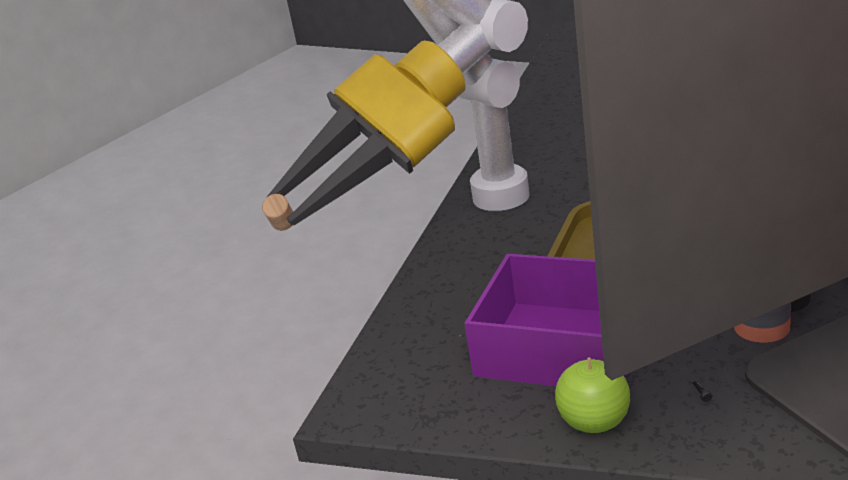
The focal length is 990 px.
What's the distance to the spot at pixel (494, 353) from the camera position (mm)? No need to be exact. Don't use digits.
Eight hundred eighty millimetres
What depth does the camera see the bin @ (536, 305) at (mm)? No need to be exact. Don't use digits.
Nine hundred eighty-two millimetres
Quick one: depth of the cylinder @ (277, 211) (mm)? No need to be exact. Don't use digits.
Nine hundred sixty-eight millimetres
